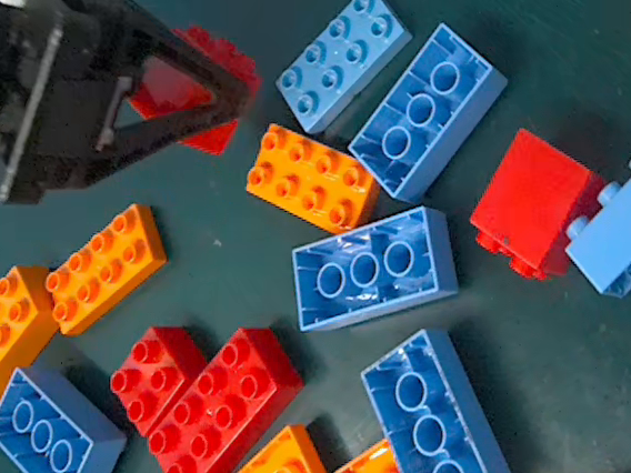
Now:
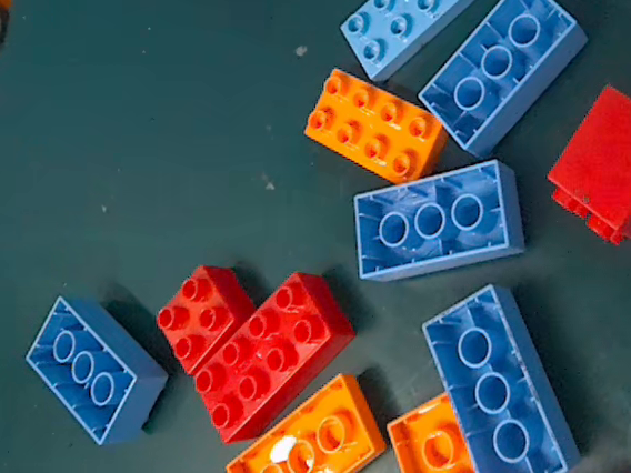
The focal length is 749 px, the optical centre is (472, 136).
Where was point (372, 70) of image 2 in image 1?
[307, 123]
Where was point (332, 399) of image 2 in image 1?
[282, 450]
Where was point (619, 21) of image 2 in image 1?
[537, 61]
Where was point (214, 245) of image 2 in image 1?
[167, 306]
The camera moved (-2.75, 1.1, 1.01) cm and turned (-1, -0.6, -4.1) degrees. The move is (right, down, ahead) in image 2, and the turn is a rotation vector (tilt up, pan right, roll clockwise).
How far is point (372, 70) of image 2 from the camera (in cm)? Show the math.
Match in image 1: (307, 123)
Lens distortion: small
Corrected for the turn = (307, 123) rotated by (1, 0.6, 4.1) degrees = (317, 99)
Parallax in x = 317 - 372 = -55 px
Pixels from centre = 317 - 472 = -155 px
Depth = (focal length × move right - pixels from centre × move ahead) / parallax = (749 × (-2.75) - (-155) × 1.01) / (-55) = (-2059.75 - (-156.55)) / (-55) = -1903.2 / (-55) = 34.6 cm
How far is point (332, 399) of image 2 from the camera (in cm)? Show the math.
Match in image 1: (282, 450)
Lens distortion: small, but non-square pixels can throw off triangulation
Depth by eye ≈ 30.7 cm
